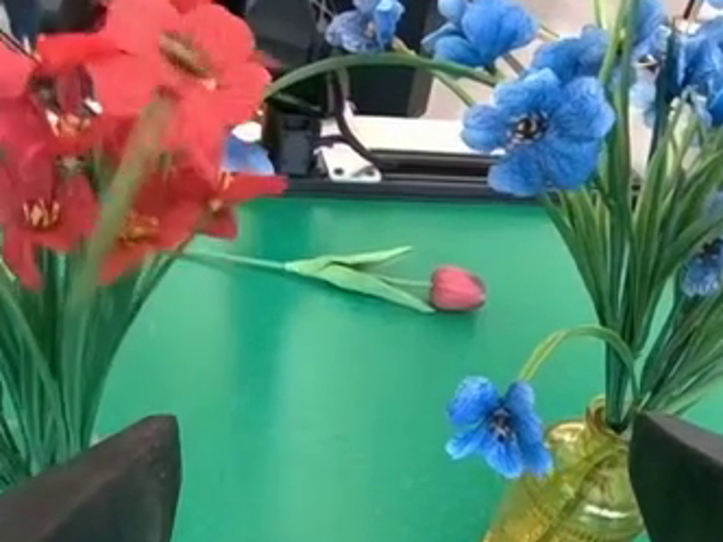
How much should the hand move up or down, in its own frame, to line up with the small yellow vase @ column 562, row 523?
0.14 meters down.

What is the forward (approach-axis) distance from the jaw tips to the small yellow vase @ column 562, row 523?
About 0.17 meters.

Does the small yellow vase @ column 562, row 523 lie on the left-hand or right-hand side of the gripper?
Right.

